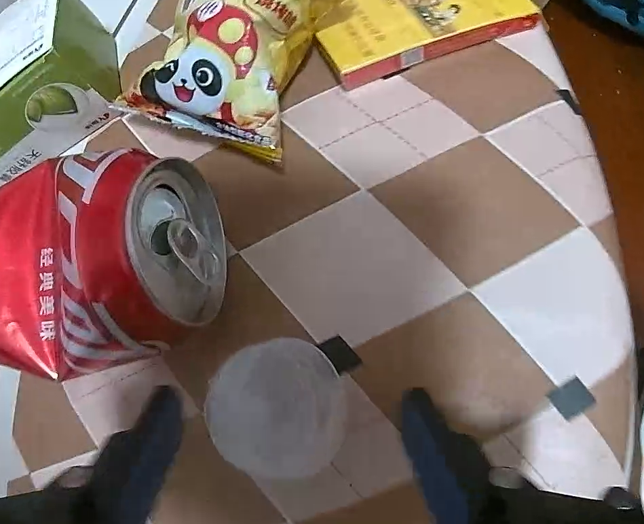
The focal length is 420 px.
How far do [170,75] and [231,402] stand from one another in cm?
11.8

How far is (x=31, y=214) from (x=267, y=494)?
125 mm

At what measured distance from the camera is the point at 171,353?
0.14 meters

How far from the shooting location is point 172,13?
20.1 centimetres

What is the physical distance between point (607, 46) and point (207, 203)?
35.50 inches

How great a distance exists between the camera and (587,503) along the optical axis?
0.205 feet

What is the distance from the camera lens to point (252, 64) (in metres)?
0.13

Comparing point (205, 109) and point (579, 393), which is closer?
point (579, 393)

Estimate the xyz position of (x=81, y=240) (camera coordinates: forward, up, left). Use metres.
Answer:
(0.098, 0.006, 0.064)

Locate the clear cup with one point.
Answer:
(275, 408)

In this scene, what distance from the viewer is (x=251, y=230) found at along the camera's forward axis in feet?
0.50

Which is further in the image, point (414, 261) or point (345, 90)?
point (345, 90)

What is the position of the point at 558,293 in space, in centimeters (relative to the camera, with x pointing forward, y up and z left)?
(12.5, -1.0, -8.1)

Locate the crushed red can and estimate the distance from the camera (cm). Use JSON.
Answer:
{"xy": [77, 260], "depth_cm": 9.8}

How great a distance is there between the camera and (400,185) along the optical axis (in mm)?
145

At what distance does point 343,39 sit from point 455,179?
0.240 feet

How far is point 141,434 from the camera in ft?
0.28

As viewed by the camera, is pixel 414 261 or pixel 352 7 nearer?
pixel 414 261

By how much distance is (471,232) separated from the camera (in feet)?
0.45
